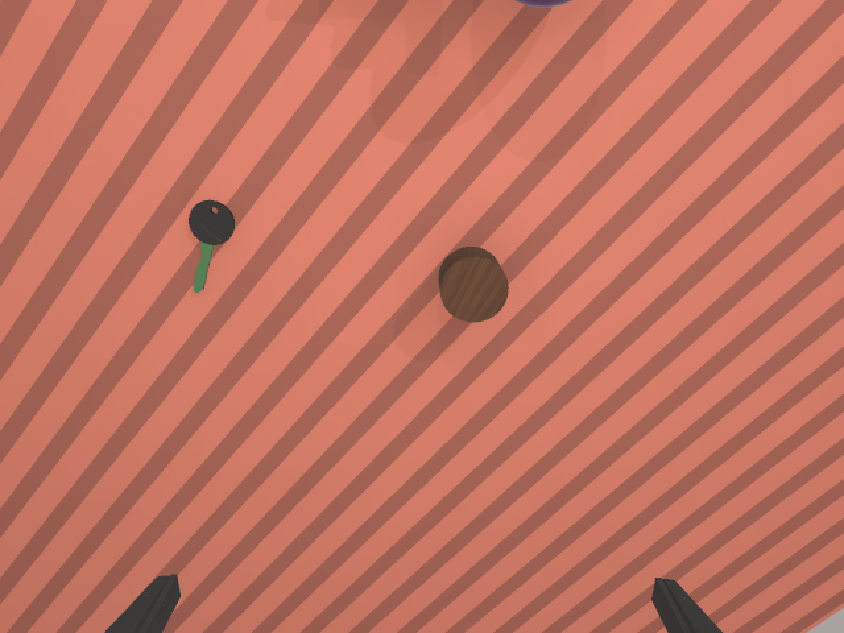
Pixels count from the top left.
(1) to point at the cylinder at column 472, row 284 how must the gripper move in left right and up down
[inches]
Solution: 1.2 right, then 0.6 up
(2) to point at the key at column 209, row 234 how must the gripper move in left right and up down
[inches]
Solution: 4.8 left, then 1.5 up
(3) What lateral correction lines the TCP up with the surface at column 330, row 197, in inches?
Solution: 2.0 left
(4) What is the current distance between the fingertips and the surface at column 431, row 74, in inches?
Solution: 10.0
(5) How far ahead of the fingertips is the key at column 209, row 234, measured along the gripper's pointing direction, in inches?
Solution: 8.7
